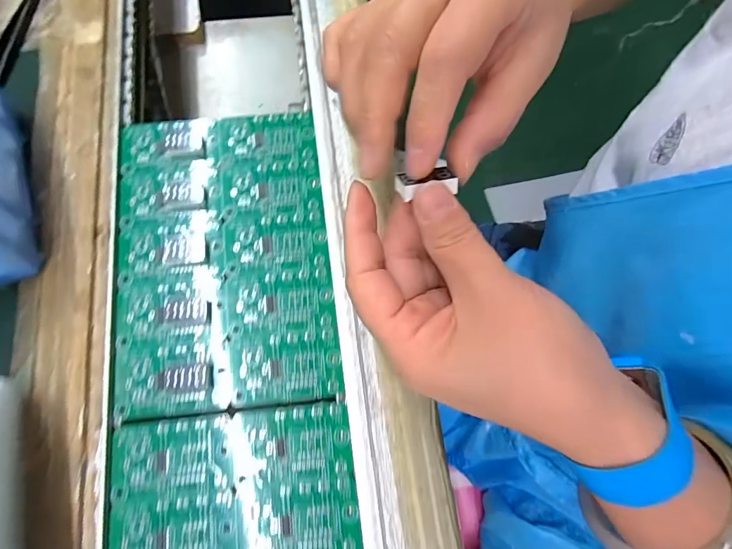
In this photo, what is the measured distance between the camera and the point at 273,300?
0.240 metres

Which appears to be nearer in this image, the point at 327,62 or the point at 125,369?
the point at 327,62

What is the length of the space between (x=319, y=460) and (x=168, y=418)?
0.274 feet

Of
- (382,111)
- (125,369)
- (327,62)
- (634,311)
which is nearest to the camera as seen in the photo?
(382,111)

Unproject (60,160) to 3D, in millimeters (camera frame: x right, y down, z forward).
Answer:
(-187, -69, 239)

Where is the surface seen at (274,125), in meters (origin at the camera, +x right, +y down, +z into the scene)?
(-0.062, -0.098, 0.272)

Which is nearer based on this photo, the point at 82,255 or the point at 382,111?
the point at 382,111

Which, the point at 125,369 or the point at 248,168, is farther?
the point at 248,168

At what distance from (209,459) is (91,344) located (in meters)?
0.089

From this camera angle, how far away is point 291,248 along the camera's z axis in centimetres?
25.0

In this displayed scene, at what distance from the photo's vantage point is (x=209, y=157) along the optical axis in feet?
0.860

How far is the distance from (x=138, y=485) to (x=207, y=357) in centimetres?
7.1

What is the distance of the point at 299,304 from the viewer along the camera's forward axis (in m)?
0.241

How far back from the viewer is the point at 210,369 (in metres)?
0.224

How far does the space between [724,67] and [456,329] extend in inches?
7.22

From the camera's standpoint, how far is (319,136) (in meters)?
0.268

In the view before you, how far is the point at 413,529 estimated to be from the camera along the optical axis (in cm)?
20.5

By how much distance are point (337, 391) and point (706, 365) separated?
17.3cm

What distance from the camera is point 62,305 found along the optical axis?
21.5 centimetres

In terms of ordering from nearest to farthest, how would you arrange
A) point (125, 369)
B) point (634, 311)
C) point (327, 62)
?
point (327, 62)
point (125, 369)
point (634, 311)

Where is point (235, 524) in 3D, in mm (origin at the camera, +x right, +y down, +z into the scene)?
(-66, 125, 205)

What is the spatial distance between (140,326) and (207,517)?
4.21 inches

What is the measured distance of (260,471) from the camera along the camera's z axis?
21.2cm
